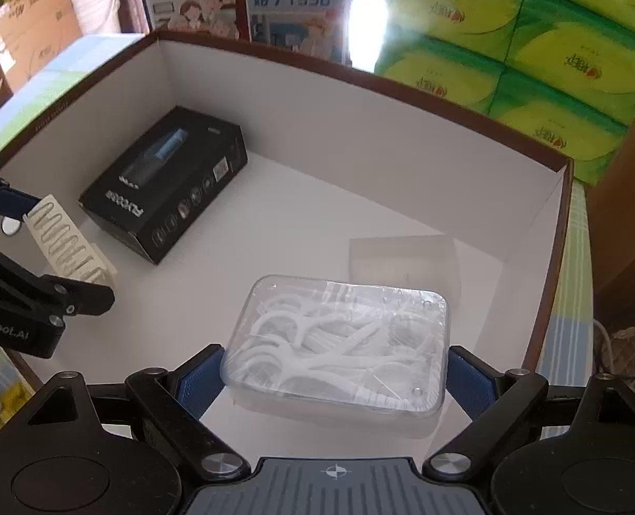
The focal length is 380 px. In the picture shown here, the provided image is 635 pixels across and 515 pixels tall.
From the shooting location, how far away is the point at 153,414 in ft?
0.23

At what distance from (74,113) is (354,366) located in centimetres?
28.1

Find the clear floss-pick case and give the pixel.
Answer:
[341,339]

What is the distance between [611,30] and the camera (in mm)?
206

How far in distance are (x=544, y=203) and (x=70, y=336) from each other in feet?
1.15

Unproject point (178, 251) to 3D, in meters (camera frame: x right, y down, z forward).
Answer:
(-0.109, -0.004, 0.293)

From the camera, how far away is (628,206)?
455mm

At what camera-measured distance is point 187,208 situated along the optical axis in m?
0.29

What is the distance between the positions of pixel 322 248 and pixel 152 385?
21.6cm

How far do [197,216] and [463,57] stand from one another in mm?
278

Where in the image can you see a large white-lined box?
[536,229]

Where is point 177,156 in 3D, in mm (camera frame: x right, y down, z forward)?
(-110, -79, 287)

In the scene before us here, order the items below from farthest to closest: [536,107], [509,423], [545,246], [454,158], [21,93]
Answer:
[21,93]
[536,107]
[454,158]
[545,246]
[509,423]

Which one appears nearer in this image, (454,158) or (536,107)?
(454,158)

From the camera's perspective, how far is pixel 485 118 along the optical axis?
20.1 cm

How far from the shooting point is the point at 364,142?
0.875 feet

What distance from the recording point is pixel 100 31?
3.736ft

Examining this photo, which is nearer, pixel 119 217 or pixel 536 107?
pixel 119 217

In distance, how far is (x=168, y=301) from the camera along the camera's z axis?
0.27m
